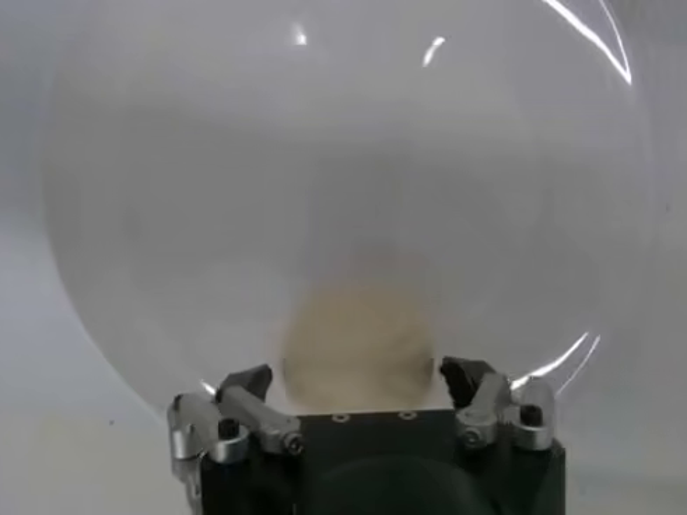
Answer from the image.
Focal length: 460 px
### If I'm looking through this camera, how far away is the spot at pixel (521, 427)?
It's 148mm away.

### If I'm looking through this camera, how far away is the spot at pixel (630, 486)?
It's 276mm away.

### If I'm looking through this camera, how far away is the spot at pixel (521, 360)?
It's 264mm away.

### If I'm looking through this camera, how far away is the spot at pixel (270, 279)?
It's 250mm away.

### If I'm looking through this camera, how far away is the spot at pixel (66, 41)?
It's 241mm away.

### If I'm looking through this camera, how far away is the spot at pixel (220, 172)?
It's 247mm away.

